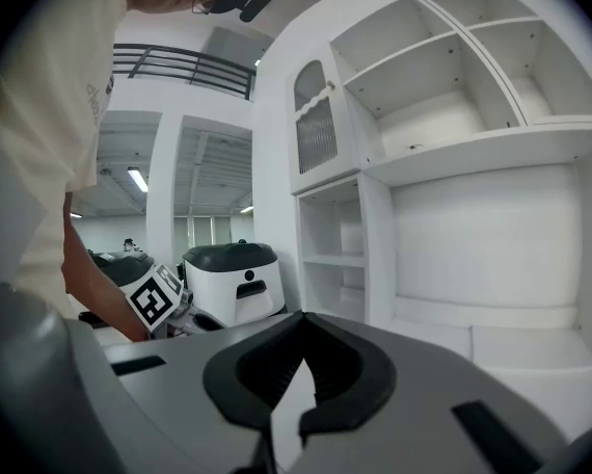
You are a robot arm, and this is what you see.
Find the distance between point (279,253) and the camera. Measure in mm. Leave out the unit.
1174
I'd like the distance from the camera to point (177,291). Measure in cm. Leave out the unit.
21.5
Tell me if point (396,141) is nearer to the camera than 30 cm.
Nope.
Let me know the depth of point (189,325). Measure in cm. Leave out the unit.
20.8
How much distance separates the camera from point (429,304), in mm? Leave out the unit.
412
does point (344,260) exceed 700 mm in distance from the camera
Nope.
